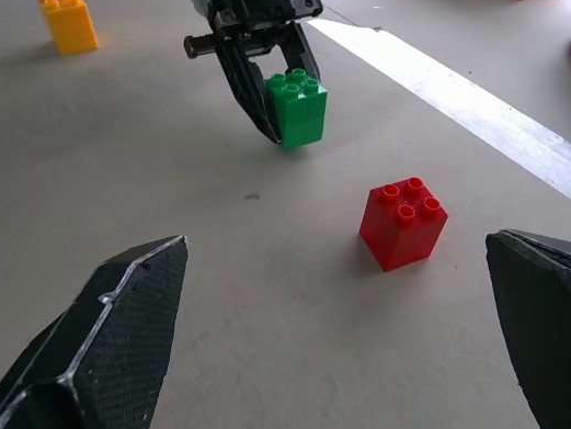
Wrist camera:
> If the image is revealed gradually from the bottom up, which of the red cube at pixel column 403, row 221 or the yellow cube at pixel column 65, row 10 appears last? Answer in JSON.
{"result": "the yellow cube"}
> In the OpenGL convention, where the camera looks down the negative z axis, which object has a z value nearer to zero, the yellow cube at pixel column 65, row 10 or the red cube at pixel column 403, row 221? Answer in JSON.
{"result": "the red cube"}
> If this image were projected onto a thin screen and watched from behind the screen, would the yellow cube at pixel column 65, row 10 appear to the right or left of the red cube at pixel column 403, row 221? Answer in JSON.
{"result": "right"}
> Scanning sideways across the image, starting from which edge, right or left, would the yellow cube at pixel column 65, row 10 turn up later? Answer in JSON.
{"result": "right"}
> If the photo is cropped starting at the upper edge, would the yellow cube at pixel column 65, row 10 be removed before the red cube at pixel column 403, row 221? Answer in JSON.
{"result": "yes"}
